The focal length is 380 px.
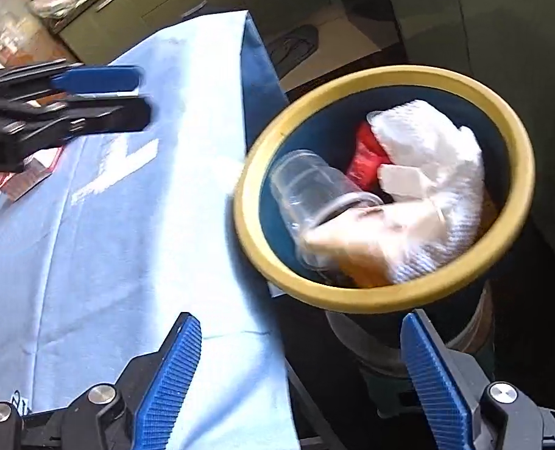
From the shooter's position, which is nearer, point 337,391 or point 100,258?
point 100,258

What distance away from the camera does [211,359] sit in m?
0.214

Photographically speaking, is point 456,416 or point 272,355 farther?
point 272,355

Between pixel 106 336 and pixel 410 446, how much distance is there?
703 millimetres

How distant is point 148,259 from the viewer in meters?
0.246

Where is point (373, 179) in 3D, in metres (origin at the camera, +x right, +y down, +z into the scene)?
(0.081, -0.039, 0.313)

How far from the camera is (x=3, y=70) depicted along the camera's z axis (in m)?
0.189

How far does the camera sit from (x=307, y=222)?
0.294m

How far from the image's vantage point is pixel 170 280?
0.768ft

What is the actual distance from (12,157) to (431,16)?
0.892m

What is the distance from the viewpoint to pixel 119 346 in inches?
8.55

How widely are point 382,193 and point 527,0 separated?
0.398m

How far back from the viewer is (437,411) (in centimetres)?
7.8

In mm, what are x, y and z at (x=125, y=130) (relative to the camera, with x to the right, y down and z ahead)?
(-75, -46, 170)

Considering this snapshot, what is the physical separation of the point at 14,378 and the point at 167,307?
7.54 inches

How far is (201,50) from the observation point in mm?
424

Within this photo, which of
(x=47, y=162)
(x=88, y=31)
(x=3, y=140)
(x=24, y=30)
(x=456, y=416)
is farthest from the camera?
(x=88, y=31)

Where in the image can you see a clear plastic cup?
(312, 192)
